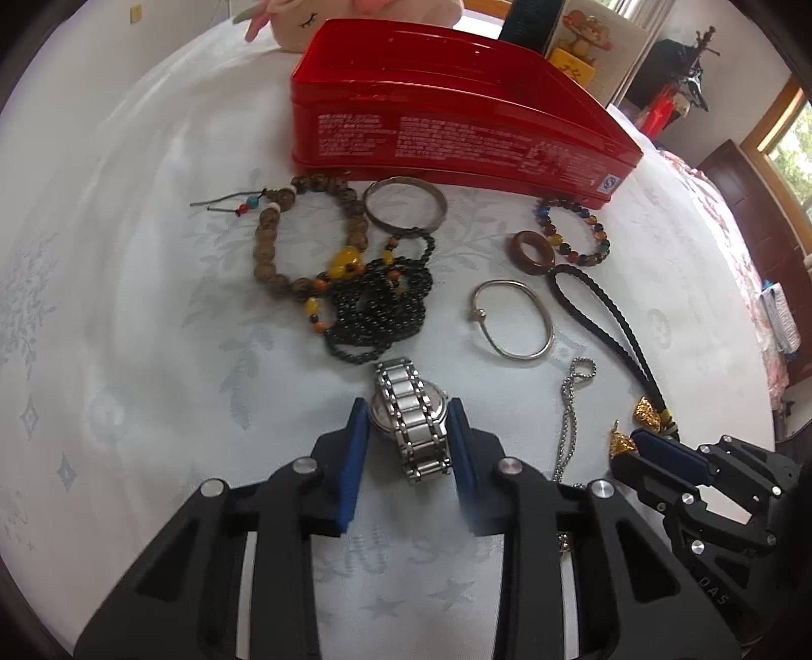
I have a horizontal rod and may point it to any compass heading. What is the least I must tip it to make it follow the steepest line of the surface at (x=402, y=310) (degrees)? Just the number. 15
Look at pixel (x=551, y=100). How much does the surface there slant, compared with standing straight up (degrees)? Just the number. 2
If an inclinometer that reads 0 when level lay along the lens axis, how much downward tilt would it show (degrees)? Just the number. 65
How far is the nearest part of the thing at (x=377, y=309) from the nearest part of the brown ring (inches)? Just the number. 2
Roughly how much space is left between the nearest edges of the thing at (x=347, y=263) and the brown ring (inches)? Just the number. 3
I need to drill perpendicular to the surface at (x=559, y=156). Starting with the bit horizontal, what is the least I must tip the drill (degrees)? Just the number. 1
